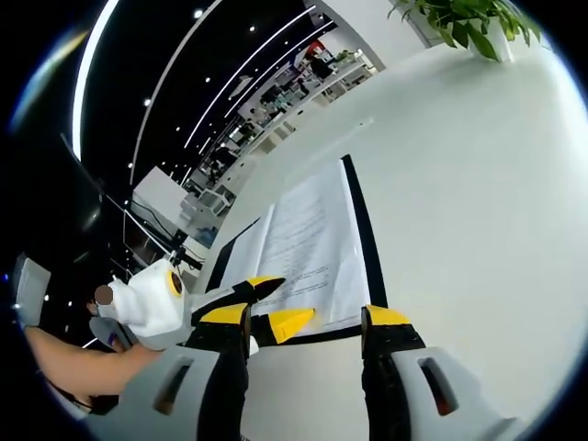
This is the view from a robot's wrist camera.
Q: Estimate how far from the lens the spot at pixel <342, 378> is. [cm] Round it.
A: Looks like 12 centimetres.
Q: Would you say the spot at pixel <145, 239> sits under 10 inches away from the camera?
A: No.
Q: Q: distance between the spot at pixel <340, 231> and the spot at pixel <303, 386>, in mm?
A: ~179 millimetres
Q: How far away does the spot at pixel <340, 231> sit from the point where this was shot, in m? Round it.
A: Maybe 0.23 metres.
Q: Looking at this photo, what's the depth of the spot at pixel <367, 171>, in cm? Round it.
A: Roughly 28 centimetres.
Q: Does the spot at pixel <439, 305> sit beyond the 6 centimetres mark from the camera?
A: Yes.
